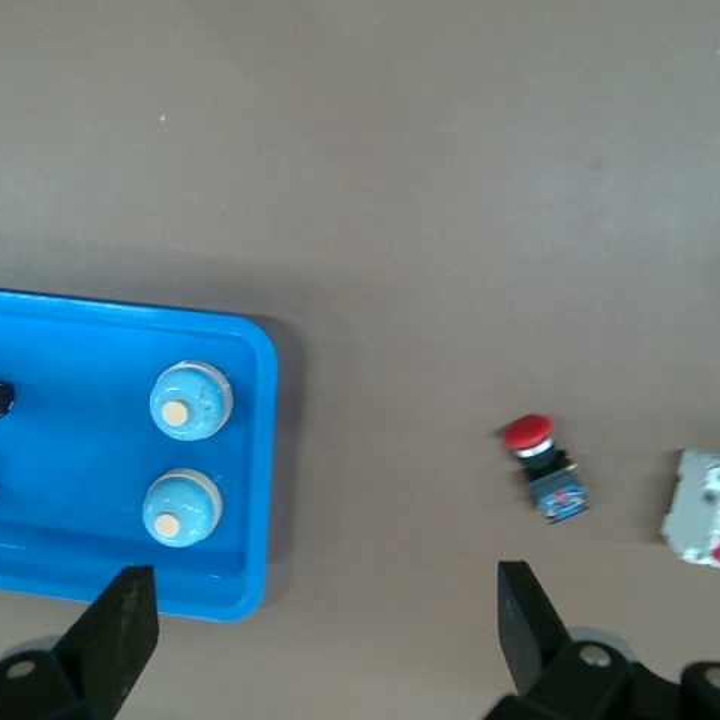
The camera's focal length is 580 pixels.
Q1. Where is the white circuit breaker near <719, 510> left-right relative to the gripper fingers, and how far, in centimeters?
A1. 25.8 cm to the right, more or less.

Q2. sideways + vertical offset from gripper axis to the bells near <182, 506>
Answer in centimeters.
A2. It's 13.3 cm to the left and 9.0 cm down.

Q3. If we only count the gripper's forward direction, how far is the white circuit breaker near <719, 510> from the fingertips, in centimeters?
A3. Approx. 22.6 cm.

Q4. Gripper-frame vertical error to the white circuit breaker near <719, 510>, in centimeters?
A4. Go 7.0 cm down.

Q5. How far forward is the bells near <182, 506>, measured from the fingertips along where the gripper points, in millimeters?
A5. 294 mm ahead.

